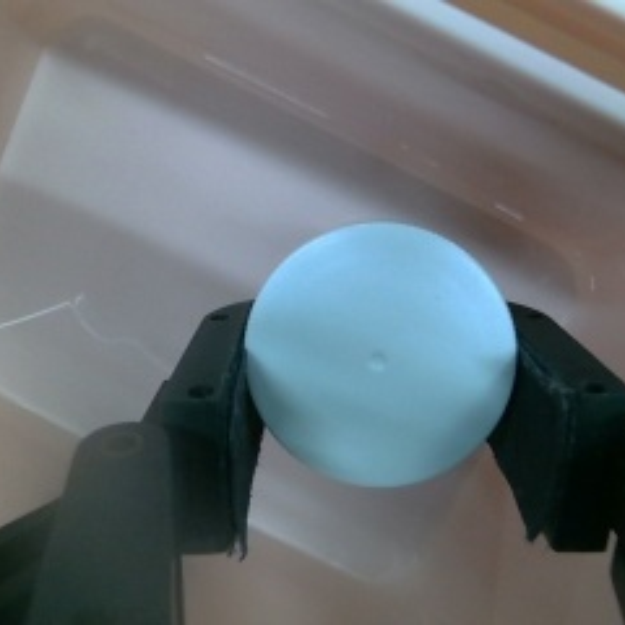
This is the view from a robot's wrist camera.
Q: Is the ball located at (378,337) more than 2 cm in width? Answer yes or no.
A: yes
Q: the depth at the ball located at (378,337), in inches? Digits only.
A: 3.2
